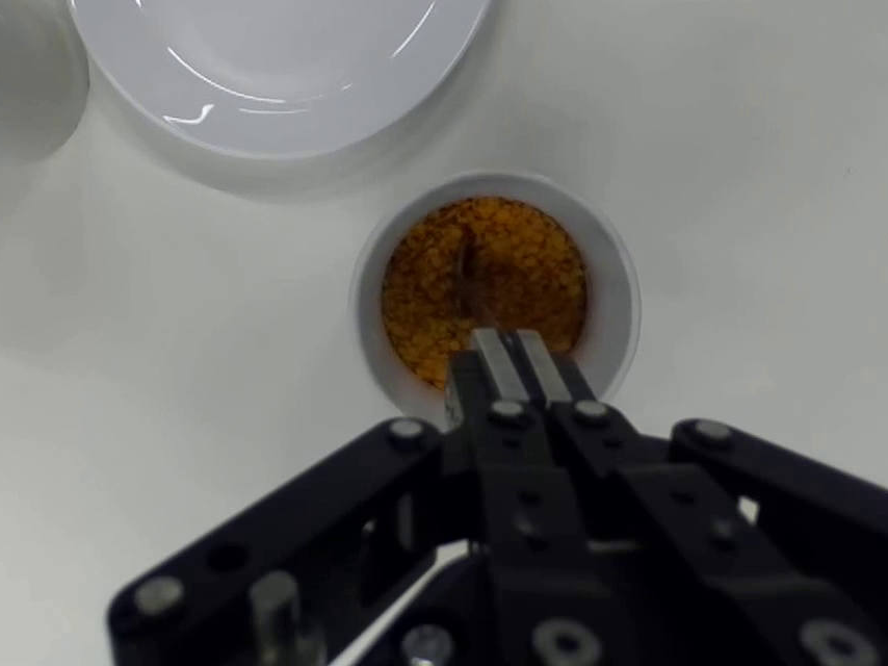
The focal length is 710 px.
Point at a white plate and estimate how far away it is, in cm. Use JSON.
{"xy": [278, 27], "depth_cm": 31.1}
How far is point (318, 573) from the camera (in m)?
0.10
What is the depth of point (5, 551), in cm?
34.9
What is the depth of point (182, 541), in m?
0.34
